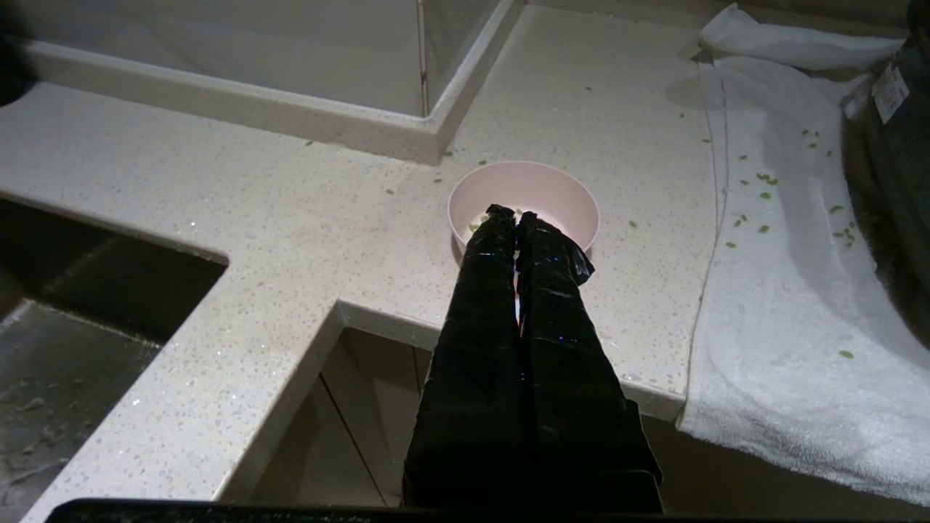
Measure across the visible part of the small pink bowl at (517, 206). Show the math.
True size: about 12.2 cm
Opposite edges: (447, 207), (596, 205)
Apparent size = sqrt((596 - 447)^2 + (207 - 205)^2) = 149 px
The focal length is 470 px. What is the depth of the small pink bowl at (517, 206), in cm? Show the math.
Distance from the camera = focal length * true size / apparent size = 470 * 12.2 / 149 = 38.5 cm
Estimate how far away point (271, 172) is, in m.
0.45
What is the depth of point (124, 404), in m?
0.30
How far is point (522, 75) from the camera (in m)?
0.59
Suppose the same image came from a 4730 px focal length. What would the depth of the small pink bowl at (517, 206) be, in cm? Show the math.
Distance from the camera = focal length * true size / apparent size = 4730 * 12.2 / 149 = 387.3 cm
